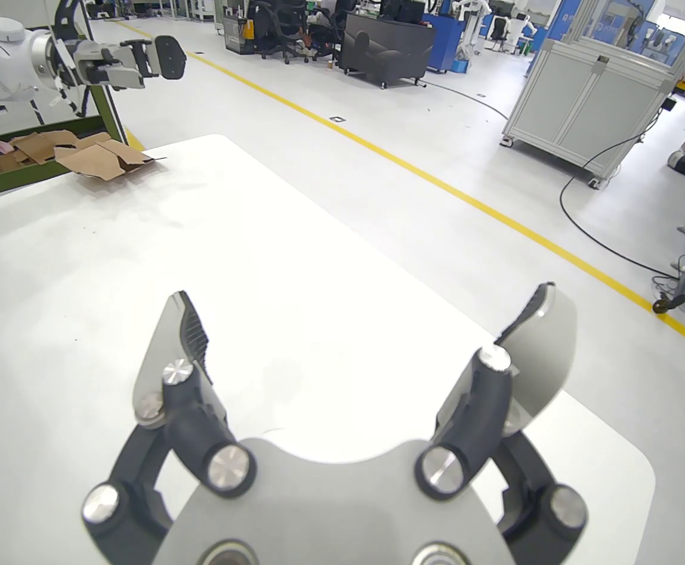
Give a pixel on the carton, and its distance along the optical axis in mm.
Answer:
(103, 159), 515 mm

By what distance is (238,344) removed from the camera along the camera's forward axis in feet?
1.150

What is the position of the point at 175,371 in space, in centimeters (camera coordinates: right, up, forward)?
(-4.9, -2.6, 8.2)

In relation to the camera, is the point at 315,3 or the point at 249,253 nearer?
the point at 249,253

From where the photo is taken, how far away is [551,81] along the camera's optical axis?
2.116m

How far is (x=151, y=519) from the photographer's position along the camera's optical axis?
0.209ft

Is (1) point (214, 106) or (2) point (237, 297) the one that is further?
(1) point (214, 106)

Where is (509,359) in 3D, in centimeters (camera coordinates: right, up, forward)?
(4.8, -2.2, 8.1)

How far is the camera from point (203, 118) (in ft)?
7.117

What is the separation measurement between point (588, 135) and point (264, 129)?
2.669 meters

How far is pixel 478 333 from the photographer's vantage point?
1.306 feet

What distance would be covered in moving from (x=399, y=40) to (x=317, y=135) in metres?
2.074

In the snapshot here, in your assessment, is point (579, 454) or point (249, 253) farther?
point (249, 253)

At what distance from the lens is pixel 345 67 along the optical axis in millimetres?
3518

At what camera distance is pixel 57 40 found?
0.994 feet

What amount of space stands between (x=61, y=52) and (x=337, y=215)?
4.249ft

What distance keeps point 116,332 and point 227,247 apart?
18.2 centimetres

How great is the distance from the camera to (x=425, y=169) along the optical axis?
205.8 cm
